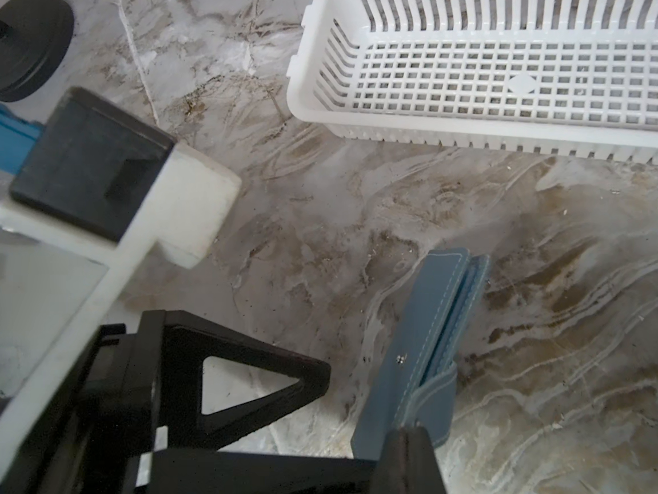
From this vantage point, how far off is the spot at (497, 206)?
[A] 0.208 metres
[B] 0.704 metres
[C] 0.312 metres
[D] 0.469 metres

A

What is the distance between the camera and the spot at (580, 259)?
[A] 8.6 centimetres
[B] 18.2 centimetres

B

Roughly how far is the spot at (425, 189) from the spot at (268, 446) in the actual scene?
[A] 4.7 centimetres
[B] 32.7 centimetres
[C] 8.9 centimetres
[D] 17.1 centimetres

D

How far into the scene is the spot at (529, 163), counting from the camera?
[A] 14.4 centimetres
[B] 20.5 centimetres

B

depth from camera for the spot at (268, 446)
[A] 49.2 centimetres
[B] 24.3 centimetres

B

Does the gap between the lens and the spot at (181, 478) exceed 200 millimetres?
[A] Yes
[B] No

B

